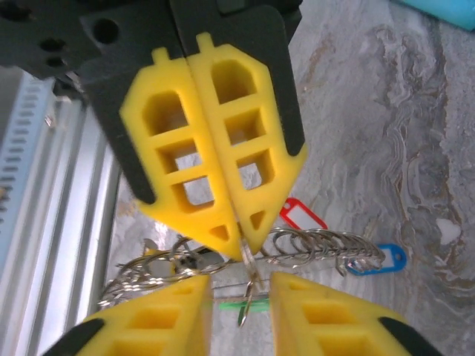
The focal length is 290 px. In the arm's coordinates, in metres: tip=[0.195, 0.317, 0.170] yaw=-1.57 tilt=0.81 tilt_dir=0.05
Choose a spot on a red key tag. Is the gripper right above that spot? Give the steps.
Red key tag: pixel (297, 215)
Spot straight below the gripper: (251, 289)
Error right in the image ~ 0.042 m
Error up in the image ~ 0.059 m
Image right, in the arm's axes = (cos(yaw), sin(yaw)) = (cos(-1.57), sin(-1.57)) = (0.001, -1.000)
Image up, in the arm's axes = (-sin(yaw), cos(yaw)) = (1.000, 0.001)
Move = error right * image right + error up * image up = 0.042 * (0.001, -1.000) + 0.059 * (1.000, 0.001) = (0.059, -0.042) m
Goal = tip + move = (0.195, 0.317) + (0.059, -0.042) = (0.254, 0.275) m
Distance to move = sqrt(0.059**2 + (-0.042)**2) = 0.072 m
Lined up (within 0.02 m)? 0.072 >= 0.02, so no
